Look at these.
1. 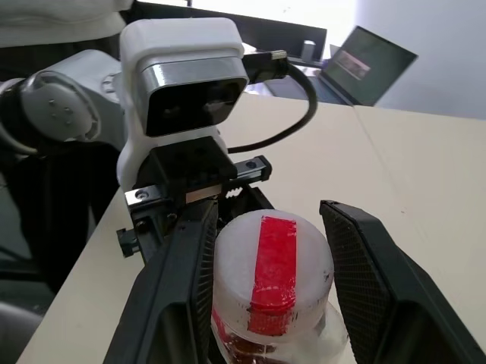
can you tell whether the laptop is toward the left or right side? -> right
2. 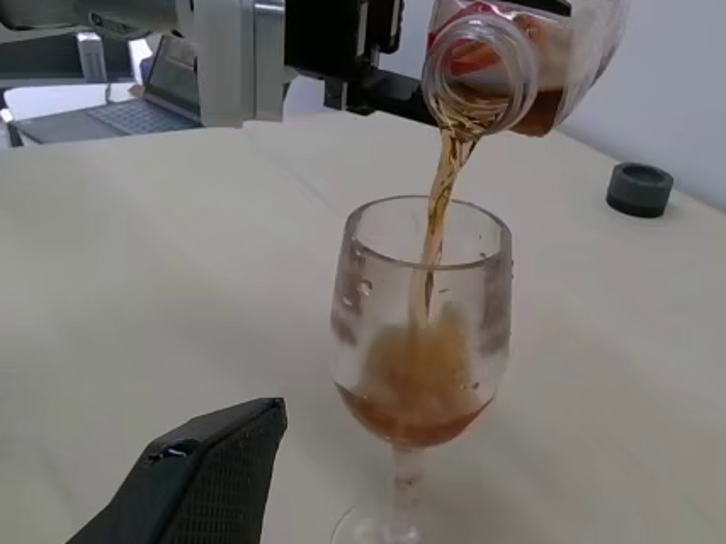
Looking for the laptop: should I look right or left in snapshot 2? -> left
